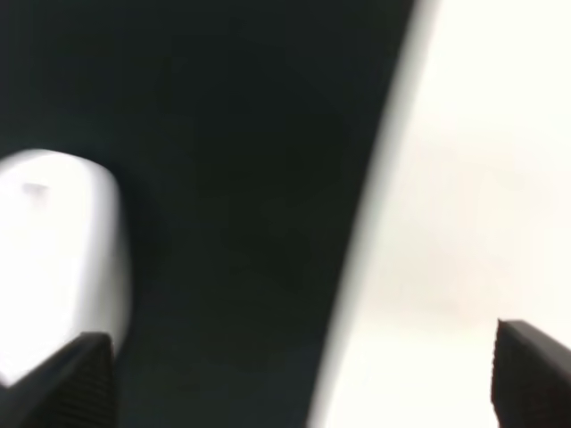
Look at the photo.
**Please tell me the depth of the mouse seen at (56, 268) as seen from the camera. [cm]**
The camera sees the mouse seen at (56, 268) at a depth of 22.4 centimetres.

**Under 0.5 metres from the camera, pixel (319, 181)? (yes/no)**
Yes

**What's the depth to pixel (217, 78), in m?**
The estimated depth of pixel (217, 78) from the camera is 0.240 metres.

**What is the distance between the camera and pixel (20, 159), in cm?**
The estimated depth of pixel (20, 159) from the camera is 24.2 centimetres.

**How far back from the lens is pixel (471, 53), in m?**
Pixel (471, 53) lies at roughly 0.232 metres from the camera.

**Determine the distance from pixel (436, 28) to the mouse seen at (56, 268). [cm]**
From pixel (436, 28) to the mouse seen at (56, 268) it is 18.8 centimetres.

